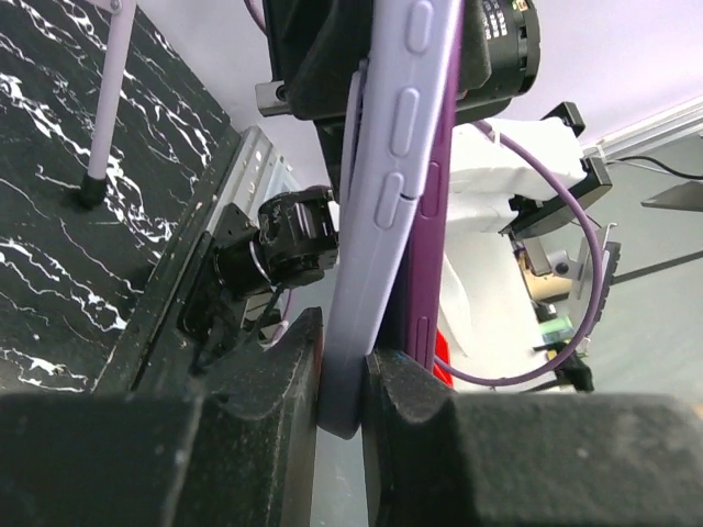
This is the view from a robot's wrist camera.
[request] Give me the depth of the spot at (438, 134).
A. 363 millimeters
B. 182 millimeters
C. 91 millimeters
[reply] C
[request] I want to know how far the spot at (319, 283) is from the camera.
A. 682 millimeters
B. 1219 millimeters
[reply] A
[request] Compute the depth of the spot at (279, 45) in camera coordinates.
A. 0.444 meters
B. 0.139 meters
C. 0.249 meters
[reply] B
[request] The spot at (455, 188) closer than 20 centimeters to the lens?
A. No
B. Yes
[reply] A
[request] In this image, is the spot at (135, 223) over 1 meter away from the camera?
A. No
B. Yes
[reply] A
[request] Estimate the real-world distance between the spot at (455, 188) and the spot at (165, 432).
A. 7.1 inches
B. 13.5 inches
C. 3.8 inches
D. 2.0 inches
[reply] B
